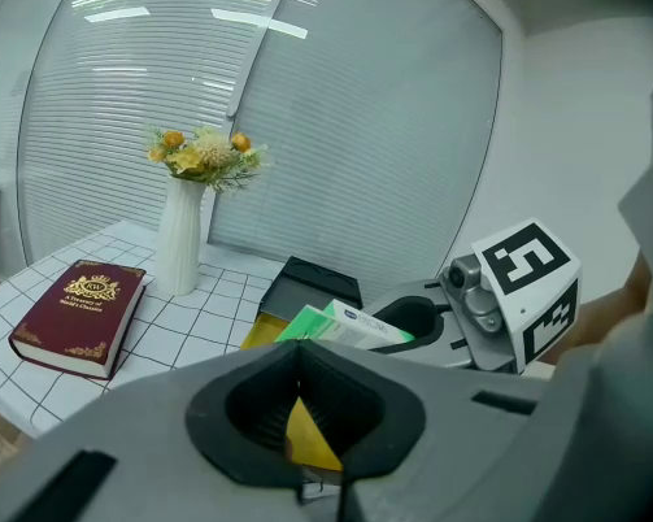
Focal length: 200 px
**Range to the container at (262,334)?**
34.7 cm

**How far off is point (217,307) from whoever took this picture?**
36.5 cm

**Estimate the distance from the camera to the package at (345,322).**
14.1 cm

